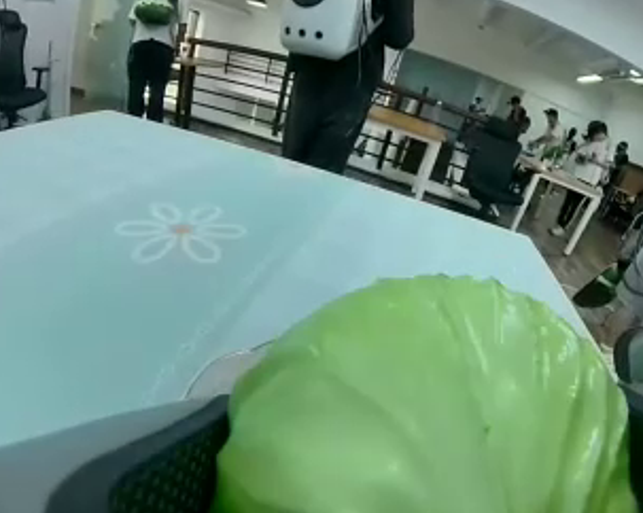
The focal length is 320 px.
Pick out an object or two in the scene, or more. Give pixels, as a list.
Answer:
- cabbage [425, 469]

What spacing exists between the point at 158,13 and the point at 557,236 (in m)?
4.36

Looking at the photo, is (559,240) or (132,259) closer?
(132,259)

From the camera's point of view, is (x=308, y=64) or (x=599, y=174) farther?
(x=599, y=174)

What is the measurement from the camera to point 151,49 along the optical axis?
2201mm

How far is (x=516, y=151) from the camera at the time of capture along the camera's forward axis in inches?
96.84

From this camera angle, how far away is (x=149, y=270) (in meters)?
0.33

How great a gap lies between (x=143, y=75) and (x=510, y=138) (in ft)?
10.48

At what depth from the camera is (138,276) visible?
0.32m

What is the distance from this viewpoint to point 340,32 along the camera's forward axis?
103.7 cm

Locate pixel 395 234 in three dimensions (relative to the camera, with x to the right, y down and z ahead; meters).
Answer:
(0.120, -0.037, 0.513)

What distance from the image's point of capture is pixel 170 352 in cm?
25.4

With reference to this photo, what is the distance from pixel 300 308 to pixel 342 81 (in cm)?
122.0

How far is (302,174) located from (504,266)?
1.439 feet

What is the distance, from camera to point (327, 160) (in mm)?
1473

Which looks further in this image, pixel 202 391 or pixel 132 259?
pixel 132 259

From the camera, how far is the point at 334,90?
50.37 inches

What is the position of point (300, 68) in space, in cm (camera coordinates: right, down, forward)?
(-12.3, -79.8, 128.2)
